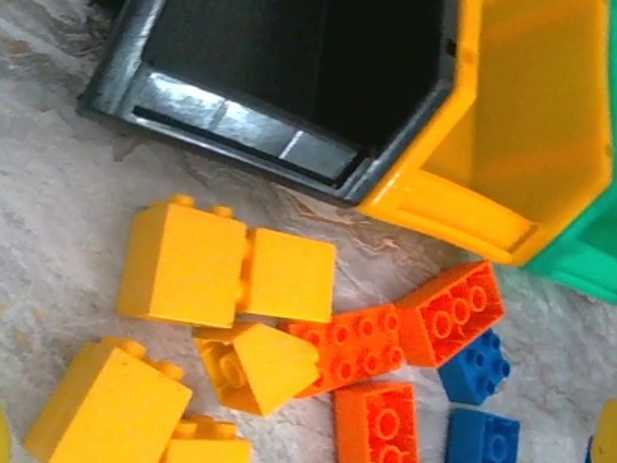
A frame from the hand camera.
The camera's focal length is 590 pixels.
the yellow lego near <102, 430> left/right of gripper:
Left
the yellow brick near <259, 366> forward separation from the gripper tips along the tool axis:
3.8 inches
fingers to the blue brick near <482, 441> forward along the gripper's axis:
5.8 inches
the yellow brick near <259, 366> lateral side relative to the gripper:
Left
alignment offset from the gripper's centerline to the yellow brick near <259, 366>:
Left 0.5 inches and down 2.7 inches
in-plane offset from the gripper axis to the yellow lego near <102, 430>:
Left 2.3 inches and down 2.5 inches
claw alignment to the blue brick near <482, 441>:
Right 3.7 inches and down 6.2 inches
